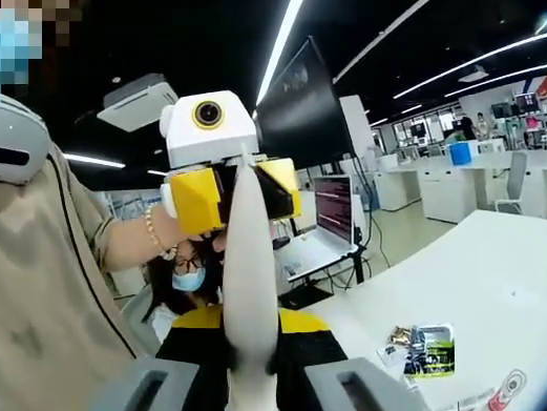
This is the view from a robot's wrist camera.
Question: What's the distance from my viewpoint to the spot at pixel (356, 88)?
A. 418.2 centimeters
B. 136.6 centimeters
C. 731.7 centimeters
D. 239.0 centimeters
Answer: A.

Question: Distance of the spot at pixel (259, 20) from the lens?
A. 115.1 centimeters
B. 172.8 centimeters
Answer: B.

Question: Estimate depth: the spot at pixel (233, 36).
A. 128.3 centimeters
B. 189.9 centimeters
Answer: B.

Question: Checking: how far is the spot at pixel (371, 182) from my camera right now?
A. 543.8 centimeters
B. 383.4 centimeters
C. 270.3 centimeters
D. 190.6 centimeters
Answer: B.

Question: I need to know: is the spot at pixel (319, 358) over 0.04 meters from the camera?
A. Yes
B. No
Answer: A.

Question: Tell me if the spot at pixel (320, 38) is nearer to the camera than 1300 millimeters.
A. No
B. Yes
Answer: A.

